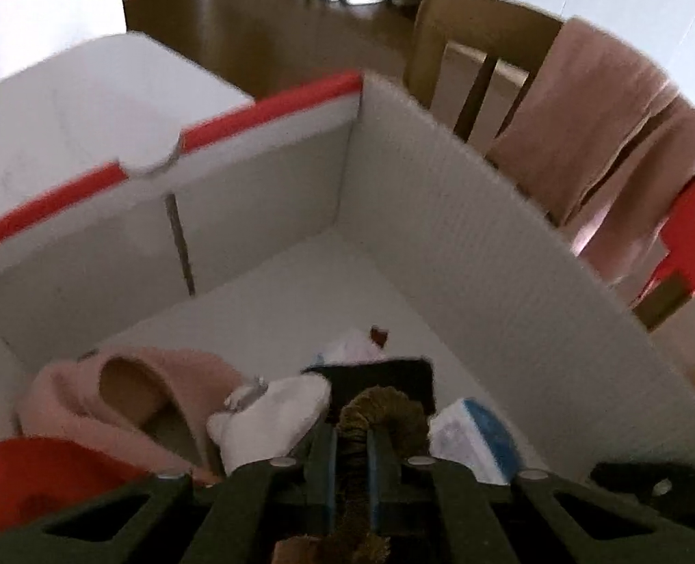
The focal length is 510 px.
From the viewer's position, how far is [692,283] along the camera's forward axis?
0.402 m

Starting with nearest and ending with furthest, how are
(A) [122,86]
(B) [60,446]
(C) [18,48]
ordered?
(B) [60,446] → (A) [122,86] → (C) [18,48]

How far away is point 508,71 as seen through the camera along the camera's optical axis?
21.13 inches

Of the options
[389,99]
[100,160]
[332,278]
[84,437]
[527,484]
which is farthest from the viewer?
[100,160]

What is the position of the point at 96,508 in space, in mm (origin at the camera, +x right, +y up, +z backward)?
(-45, -39, -76)

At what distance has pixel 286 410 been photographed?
0.177 meters

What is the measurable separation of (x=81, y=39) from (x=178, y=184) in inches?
45.26

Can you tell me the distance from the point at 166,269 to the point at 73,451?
127mm

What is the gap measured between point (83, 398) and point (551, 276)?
186 mm

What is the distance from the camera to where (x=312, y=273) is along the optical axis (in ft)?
0.941

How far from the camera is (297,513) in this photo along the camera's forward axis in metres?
0.090

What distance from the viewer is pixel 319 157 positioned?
0.251 metres

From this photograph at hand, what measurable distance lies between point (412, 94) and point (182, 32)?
164.5cm

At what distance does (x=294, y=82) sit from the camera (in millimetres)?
1663

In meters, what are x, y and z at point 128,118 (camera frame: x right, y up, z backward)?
(-0.168, 0.128, -0.357)

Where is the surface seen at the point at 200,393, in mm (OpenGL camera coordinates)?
(-65, -48, -215)

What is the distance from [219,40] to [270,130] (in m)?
1.869

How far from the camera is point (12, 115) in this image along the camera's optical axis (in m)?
0.353

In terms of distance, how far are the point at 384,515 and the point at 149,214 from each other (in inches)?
6.70

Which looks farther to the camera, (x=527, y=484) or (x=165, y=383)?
(x=165, y=383)

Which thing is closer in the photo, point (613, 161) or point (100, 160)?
point (100, 160)

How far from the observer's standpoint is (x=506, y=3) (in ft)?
1.610

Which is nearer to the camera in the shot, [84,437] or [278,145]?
[84,437]
